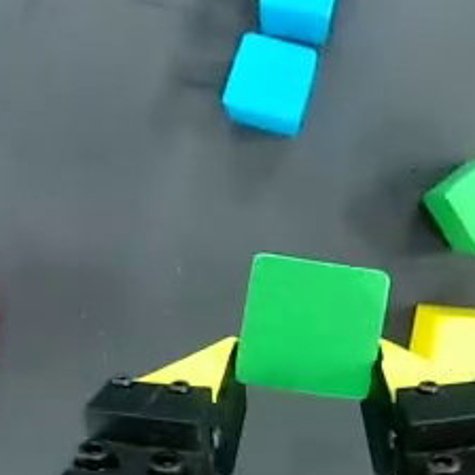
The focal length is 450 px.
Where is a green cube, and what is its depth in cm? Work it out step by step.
Position in the image: (314, 325)
Edge pixels: (244, 316), (380, 339)
Span in the image = √((380 - 244)² + (339 - 316)²) = 138 px
Physical span ≈ 3.2 cm
Distance = focal length · physical span / span in the image = 450 · 3.2 / 138 = 10.4 cm
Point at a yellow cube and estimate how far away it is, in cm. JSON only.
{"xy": [456, 340], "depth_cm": 15.9}
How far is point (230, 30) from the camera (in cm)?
20.1
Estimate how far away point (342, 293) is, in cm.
10.2
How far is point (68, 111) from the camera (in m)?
0.193
